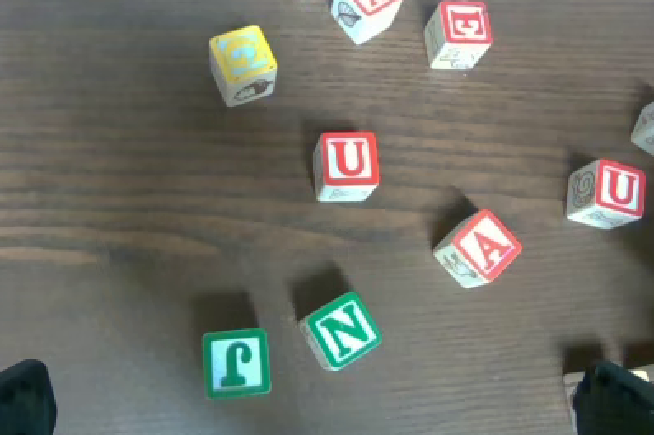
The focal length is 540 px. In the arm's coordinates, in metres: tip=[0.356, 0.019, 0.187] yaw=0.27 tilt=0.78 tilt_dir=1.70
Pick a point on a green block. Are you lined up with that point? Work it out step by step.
Green block: at (234, 348)
Going straight down, the gripper lands at: (255, 383)
Error right in the picture ~ -0.010 m
Error up in the picture ~ 0.015 m
Picture right, in the arm's axes = (cos(yaw), sin(yaw)) = (cos(0.27), sin(0.27)) = (0.964, 0.267)
Picture up, in the arm's axes = (-sin(yaw), cos(yaw)) = (-0.267, 0.964)
Move = error right * picture right + error up * picture up = -0.010 * (0.964, 0.267) + 0.015 * (-0.267, 0.964) = (-0.014, 0.012) m
Goal = tip + move = (0.356, 0.019) + (-0.014, 0.012) = (0.342, 0.031) m
Length of the move = sqrt((-0.014)**2 + 0.012**2) = 0.018 m
Lined up (within 0.02 m)? 0.018 < 0.02, so yes
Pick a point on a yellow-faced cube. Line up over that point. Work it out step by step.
Yellow-faced cube: at (242, 55)
Going straight down, the gripper lands at: (255, 383)
Error right in the picture ~ -0.015 m
Error up in the picture ~ 0.172 m
Picture right, in the arm's axes = (cos(yaw), sin(yaw)) = (cos(0.27), sin(0.27)) = (0.964, 0.267)
Picture up, in the arm's axes = (-sin(yaw), cos(yaw)) = (-0.267, 0.964)
Move = error right * picture right + error up * picture up = -0.015 * (0.964, 0.267) + 0.172 * (-0.267, 0.964) = (-0.060, 0.162) m
Goal = tip + move = (0.356, 0.019) + (-0.060, 0.162) = (0.296, 0.181) m
Length of the move = sqrt((-0.060)**2 + 0.162**2) = 0.173 m
Lined up to begin with (within 0.02 m)? 0.173 >= 0.02, so no
